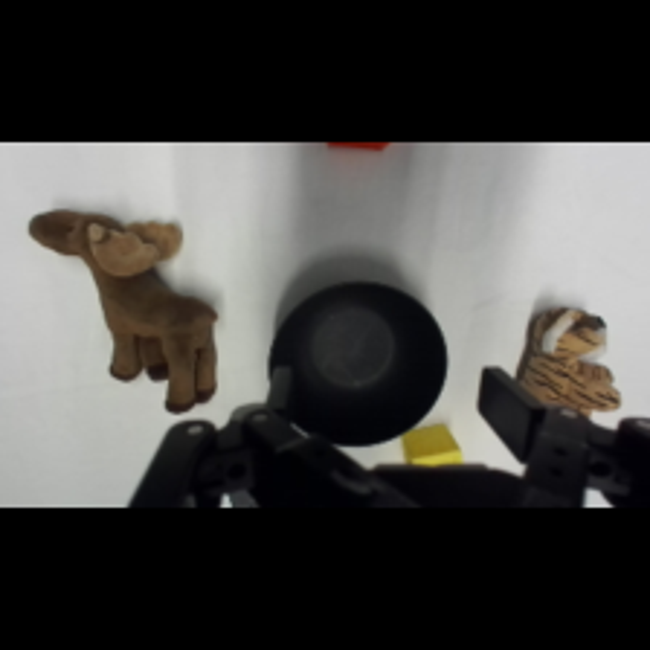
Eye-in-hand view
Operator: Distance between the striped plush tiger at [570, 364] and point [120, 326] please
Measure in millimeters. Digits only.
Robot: 458
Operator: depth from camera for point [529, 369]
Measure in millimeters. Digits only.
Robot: 392
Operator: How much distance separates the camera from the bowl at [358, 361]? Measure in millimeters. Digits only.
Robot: 404
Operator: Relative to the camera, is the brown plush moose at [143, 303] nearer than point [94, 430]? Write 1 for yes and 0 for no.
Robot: 1
